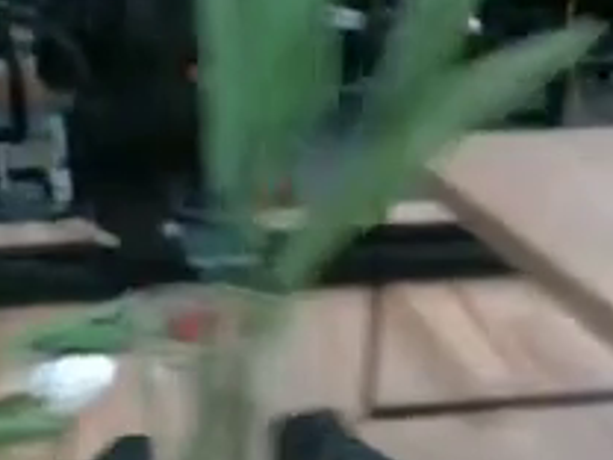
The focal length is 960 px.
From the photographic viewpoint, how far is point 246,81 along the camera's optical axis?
264mm

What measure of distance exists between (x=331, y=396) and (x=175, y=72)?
0.222 meters

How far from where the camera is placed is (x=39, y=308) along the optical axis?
0.623 metres

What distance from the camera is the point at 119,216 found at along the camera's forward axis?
2.071ft

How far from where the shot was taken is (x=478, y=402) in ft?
1.706

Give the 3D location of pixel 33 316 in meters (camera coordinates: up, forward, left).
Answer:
(-0.057, 0.612, 0.180)

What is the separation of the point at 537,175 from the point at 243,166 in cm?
17.6

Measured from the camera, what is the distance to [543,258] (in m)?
0.314

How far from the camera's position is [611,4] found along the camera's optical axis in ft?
14.106

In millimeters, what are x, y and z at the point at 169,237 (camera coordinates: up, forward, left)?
(-5, 640, 93)

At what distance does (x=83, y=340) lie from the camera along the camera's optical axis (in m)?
0.566

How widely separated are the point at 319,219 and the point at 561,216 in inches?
4.83

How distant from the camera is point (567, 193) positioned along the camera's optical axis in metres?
0.377

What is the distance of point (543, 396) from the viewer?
0.529 meters

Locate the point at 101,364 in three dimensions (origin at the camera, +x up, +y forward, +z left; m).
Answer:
(-0.077, 0.537, 0.118)

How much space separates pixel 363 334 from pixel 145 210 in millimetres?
165

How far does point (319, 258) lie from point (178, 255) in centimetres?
38.6
